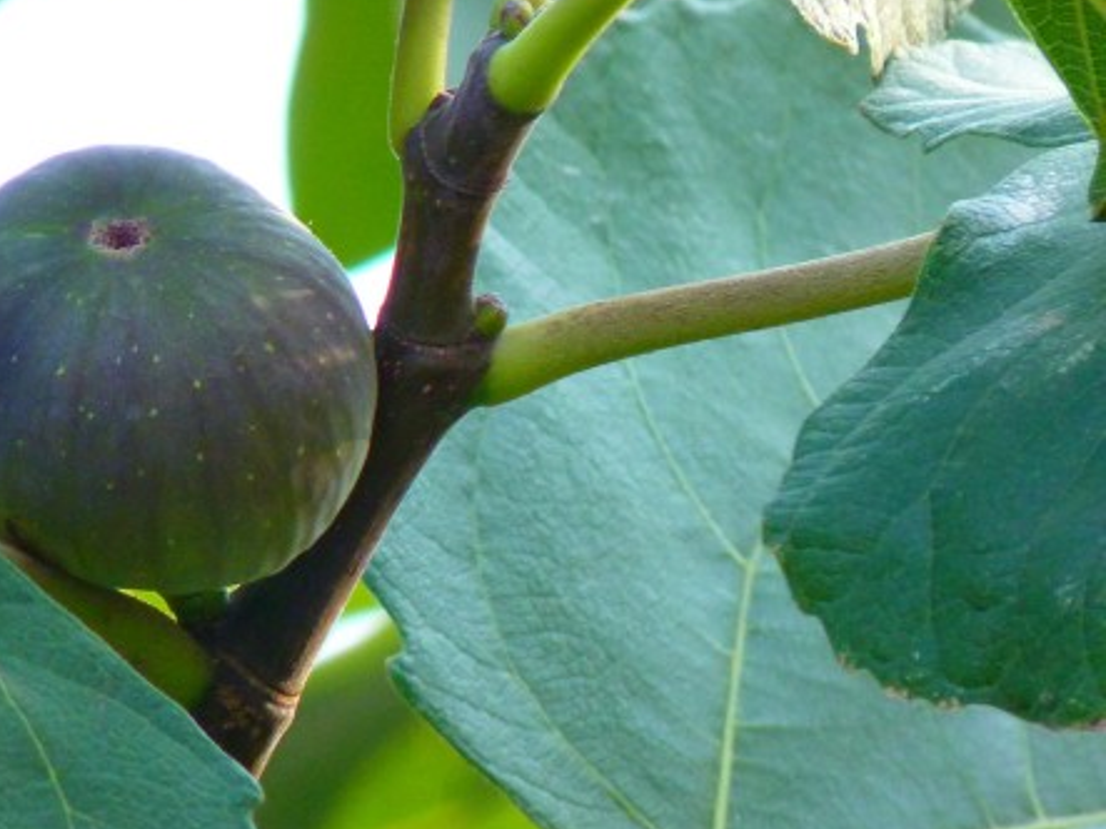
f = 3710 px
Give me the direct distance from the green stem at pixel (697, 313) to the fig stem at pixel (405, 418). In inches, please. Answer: about 1.3 in
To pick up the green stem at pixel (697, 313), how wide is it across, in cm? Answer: about 0.5 cm
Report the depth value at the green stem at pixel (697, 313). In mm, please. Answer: about 370 mm
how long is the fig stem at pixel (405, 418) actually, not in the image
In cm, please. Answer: about 7.9 cm
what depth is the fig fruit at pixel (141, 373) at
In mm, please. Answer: about 363 mm
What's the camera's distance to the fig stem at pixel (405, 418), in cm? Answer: about 38.0 cm
